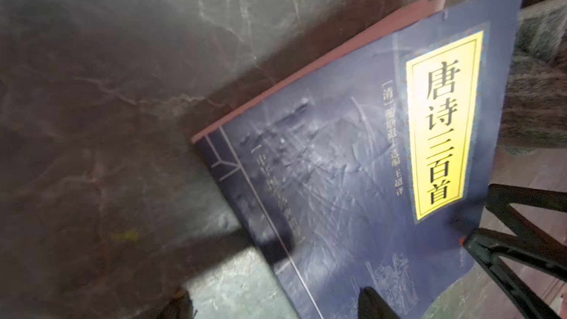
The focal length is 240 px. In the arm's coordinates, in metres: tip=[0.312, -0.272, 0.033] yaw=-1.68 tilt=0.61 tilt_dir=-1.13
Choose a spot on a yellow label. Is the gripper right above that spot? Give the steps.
Yellow label: at (441, 72)
Spot straight below the gripper: (253, 272)
Error right in the image ≈ 0.072 m
Error up in the image ≈ 0.083 m
Image right, in the arm's axes = (cos(yaw), sin(yaw)) = (cos(-1.68), sin(-1.68)) = (-0.109, -0.994)
Image up, in the arm's axes = (-sin(yaw), cos(yaw)) = (0.994, -0.109)
Move = error right × image right + error up × image up = 0.072 × (-0.109, -0.994) + 0.083 × (0.994, -0.109) = (0.075, -0.081) m
New position = tip + move = (0.312, -0.272) + (0.075, -0.081) = (0.387, -0.353) m
Length of the move = √(0.075² + (-0.081)²) = 0.110 m
Lined up (within 0.02 m)? 0.110 ≥ 0.02, so no
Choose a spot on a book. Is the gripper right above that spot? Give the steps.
Book: at (349, 163)
Spot straight below the gripper: (253, 272)
Error right in the image ≈ 0.042 m
Error up in the image ≈ 0.046 m
Image right, in the arm's axes = (cos(yaw), sin(yaw)) = (cos(-1.68), sin(-1.68)) = (-0.109, -0.994)
Image up, in the arm's axes = (-sin(yaw), cos(yaw)) = (0.994, -0.109)
Move = error right × image right + error up × image up = 0.042 × (-0.109, -0.994) + 0.046 × (0.994, -0.109) = (0.041, -0.047) m
New position = tip + move = (0.312, -0.272) + (0.041, -0.047) = (0.353, -0.319) m
Length of the move = √(0.041² + (-0.047)²) = 0.062 m
Lined up (within 0.02 m)? 0.062 ≥ 0.02, so no
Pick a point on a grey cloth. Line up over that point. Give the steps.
Grey cloth: at (565, 107)
Spot straight below the gripper: (253, 272)
Error right in the image ≈ 0.218 m
Error up in the image ≈ 0.072 m
Image right, in the arm's axes = (cos(yaw), sin(yaw)) = (cos(-1.68), sin(-1.68)) = (-0.109, -0.994)
Image up, in the arm's axes = (-sin(yaw), cos(yaw)) = (0.994, -0.109)
Move = error right × image right + error up × image up = 0.218 × (-0.109, -0.994) + 0.072 × (0.994, -0.109) = (0.048, -0.225) m
New position = tip + move = (0.312, -0.272) + (0.048, -0.225) = (0.360, -0.497) m
Length of the move = √(0.048² + (-0.225)²) = 0.230 m
Lined up before moving (within 0.02 m)? 0.230 ≥ 0.02, so no
